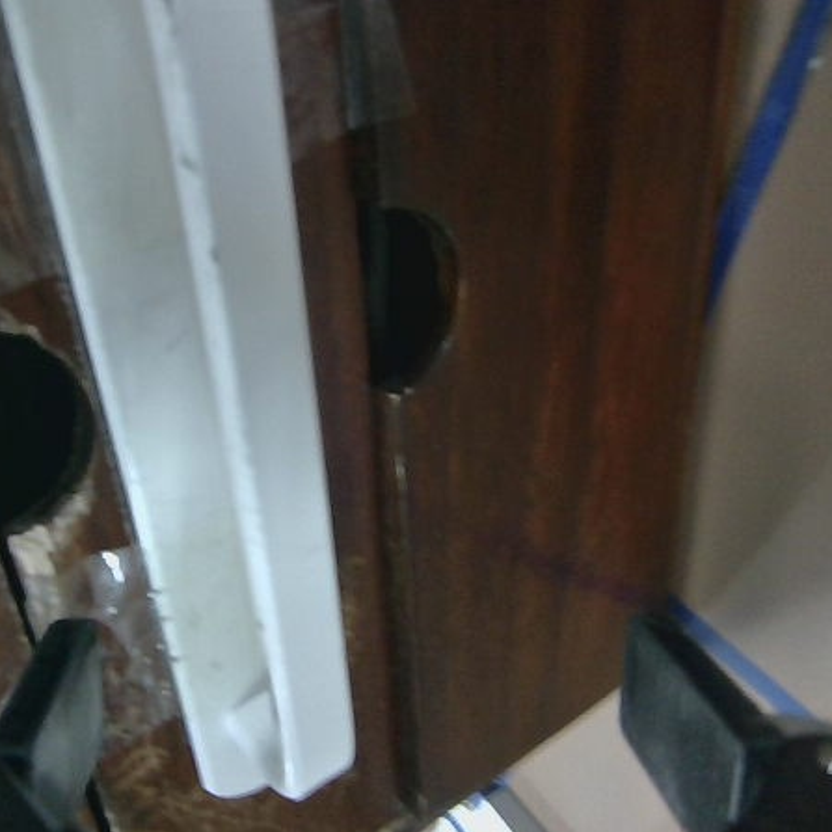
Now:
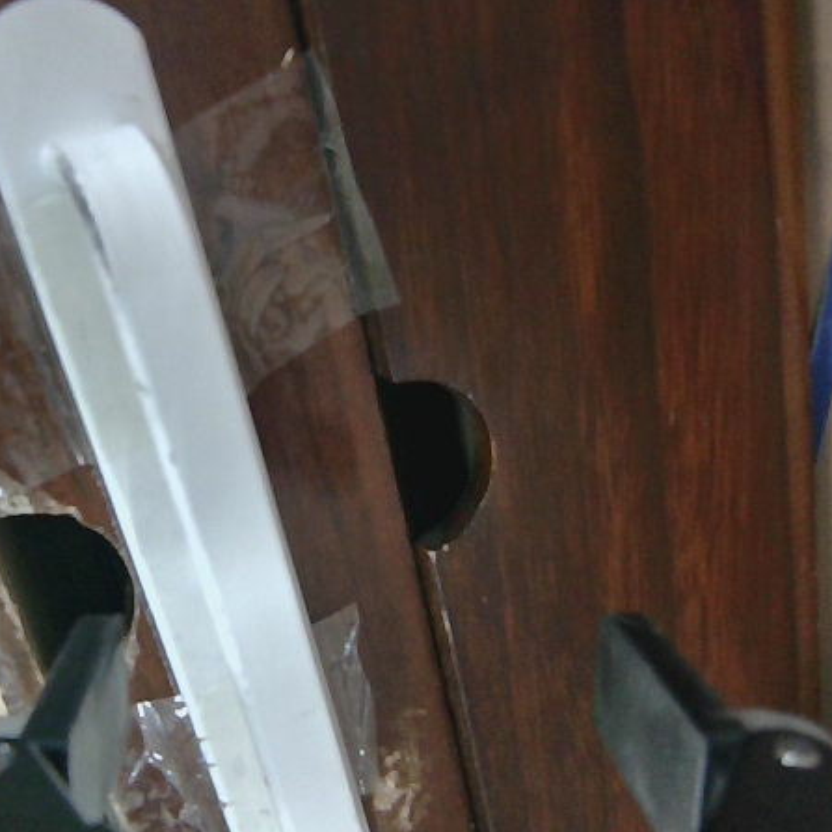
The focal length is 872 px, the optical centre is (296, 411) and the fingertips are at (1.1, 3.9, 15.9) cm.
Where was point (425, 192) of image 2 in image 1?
out of view
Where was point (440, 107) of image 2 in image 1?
out of view
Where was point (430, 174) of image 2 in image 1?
out of view
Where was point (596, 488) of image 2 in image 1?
[542, 338]
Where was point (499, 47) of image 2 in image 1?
out of view
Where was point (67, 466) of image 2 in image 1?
[31, 275]
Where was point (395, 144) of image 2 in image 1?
out of view
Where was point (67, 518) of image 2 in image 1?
[25, 339]
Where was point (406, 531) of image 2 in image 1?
[368, 373]
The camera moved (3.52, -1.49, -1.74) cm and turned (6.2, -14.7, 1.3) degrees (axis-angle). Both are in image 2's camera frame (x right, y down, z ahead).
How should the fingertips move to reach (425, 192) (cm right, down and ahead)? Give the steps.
In image 1: out of view, so can't triangulate
Estimated depth ~ 15.8 cm
Right of the camera = (x - centre x) * depth / focal length = (425 - 296) * 15.8 / 872 = 2.3 cm
Down from the camera = (y - centre y) * depth / focal length = (192 - 411) * 15.8 / 872 = -4.0 cm
From the fingertips = (right, down, depth) - fingertips = (2.3, -4.0, 15.8) - (1.1, 3.9, 15.9) = (1.2, -7.9, -0.1) cm
Between the fingers? no
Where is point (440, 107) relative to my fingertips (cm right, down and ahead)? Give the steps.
In image 1: out of view, so can't triangulate
Estimated depth ~ 15.5 cm
Right of the camera = (x - centre x) * depth / focal length = (440 - 296) * 15.5 / 872 = 2.6 cm
Down from the camera = (y - centre y) * depth / focal length = (107 - 411) * 15.5 / 872 = -5.4 cm
From the fingertips = (right, down, depth) - fingertips = (2.6, -5.4, 15.5) - (1.1, 3.9, 15.9) = (1.5, -9.3, -0.4) cm
Between the fingers? no
